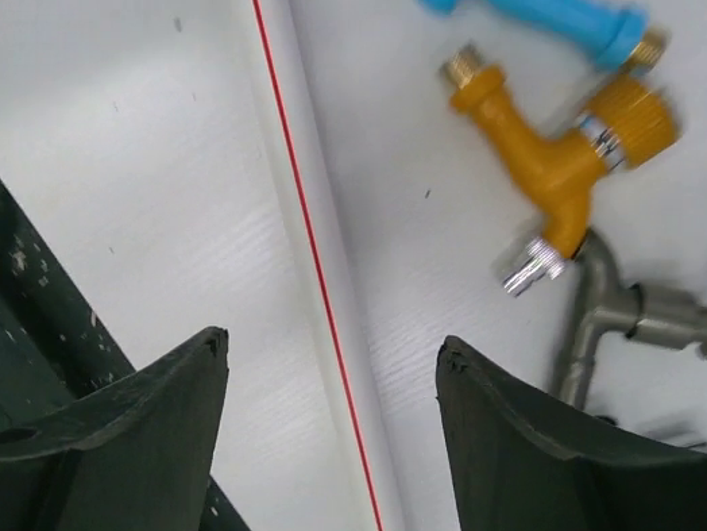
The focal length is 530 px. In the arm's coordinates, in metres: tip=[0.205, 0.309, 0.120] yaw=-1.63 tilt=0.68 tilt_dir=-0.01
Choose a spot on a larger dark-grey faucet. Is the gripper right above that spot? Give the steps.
Larger dark-grey faucet: pixel (653, 314)
Spot straight below the gripper: (344, 267)
Offset right in the picture ≈ 0.144 m
Offset up in the picture ≈ -0.016 m
Picture right, in the arm's axes = (cos(yaw), sin(yaw)) = (cos(-1.63), sin(-1.63)) = (-0.059, -0.998)
Picture up, in the arm's axes = (-sin(yaw), cos(yaw)) = (0.998, -0.059)
Move = offset right × picture right + offset up × picture up = 0.144 × (-0.059, -0.998) + (-0.016) × (0.998, -0.059) = (-0.024, -0.143) m
New position = tip + move = (0.205, 0.309) + (-0.024, -0.143) = (0.181, 0.166) m
Length of the move = √((-0.024)² + (-0.143)²) = 0.145 m
Lined up (within 0.02 m)? 0.145 ≥ 0.02, so no
